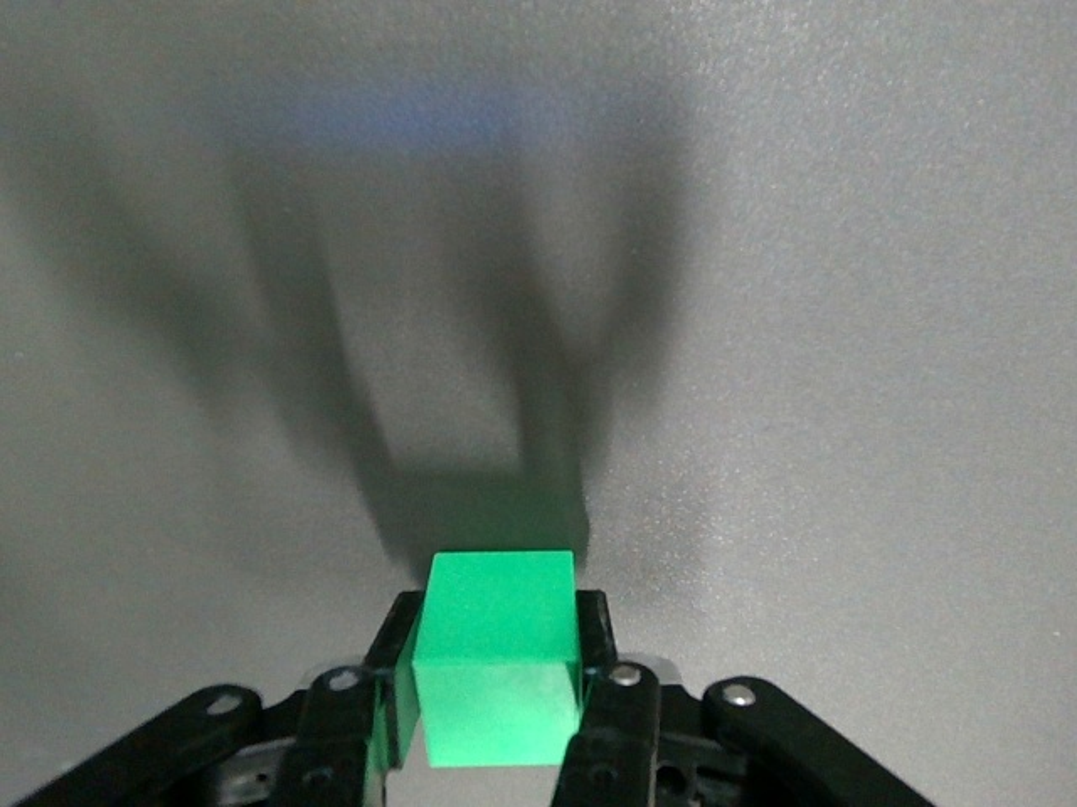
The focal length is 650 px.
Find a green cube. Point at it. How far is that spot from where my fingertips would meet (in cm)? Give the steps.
Where the fingertips would meet: at (502, 657), depth: about 16.4 cm
Green cube: at (495, 663), depth: about 13.3 cm
Ahead = object depth - fingertip depth = 13.3 - 16.4 = -3.1 cm
Right of the fingertips: about 0.0 cm
Down from the fingertips: about -1.1 cm
Straight-line distance = sqrt(ahead^2 + right^2 + down^2) = sqrt((-3.1)^2 + 0.0^2 + (-1.1)^2) = 3.3 cm
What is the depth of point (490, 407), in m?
0.14
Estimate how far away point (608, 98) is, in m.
0.11
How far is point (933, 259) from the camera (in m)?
0.12
